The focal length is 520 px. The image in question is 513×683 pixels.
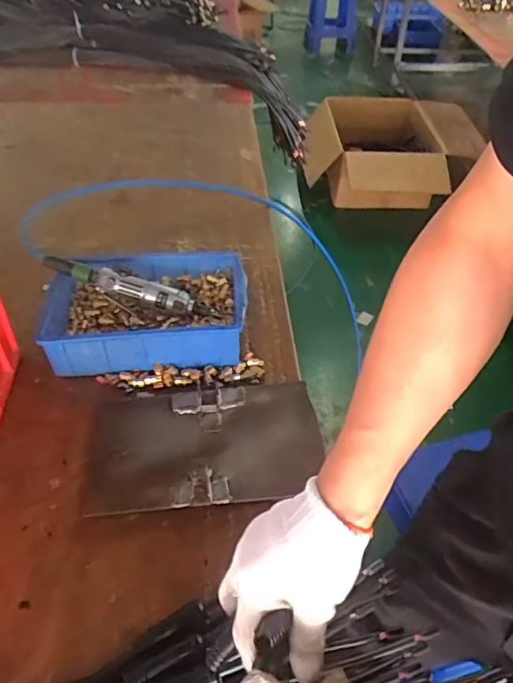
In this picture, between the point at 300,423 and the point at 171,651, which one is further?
the point at 300,423

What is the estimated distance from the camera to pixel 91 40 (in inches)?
83.80

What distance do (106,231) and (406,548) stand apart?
82.4 cm

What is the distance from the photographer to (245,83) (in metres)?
1.754

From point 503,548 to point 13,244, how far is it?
103.8 centimetres

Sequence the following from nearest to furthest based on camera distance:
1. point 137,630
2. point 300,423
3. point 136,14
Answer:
point 137,630, point 300,423, point 136,14

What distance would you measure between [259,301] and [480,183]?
590mm

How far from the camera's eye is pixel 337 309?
2.183m

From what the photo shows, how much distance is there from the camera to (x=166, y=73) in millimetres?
1886

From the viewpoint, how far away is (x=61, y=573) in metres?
0.569

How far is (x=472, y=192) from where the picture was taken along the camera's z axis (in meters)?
0.388

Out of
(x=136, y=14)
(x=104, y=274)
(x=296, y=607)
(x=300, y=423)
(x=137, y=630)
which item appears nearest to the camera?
(x=296, y=607)

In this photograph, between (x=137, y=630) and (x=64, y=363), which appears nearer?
(x=137, y=630)

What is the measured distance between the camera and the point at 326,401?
1665 mm

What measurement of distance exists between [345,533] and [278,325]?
0.501 meters

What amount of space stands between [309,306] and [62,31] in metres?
1.501

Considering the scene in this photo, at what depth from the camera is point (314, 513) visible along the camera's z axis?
1.274 ft

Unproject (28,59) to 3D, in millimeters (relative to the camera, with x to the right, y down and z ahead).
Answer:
(-902, -1118, 2050)

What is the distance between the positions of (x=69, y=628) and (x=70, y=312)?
47.2cm

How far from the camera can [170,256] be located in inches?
33.52

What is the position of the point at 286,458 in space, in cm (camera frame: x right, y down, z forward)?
(3.8, 15.1, 66.6)

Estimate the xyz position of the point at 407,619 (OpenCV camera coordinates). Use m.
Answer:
(0.197, 0.363, 0.674)

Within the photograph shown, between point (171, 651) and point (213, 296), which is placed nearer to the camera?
point (171, 651)
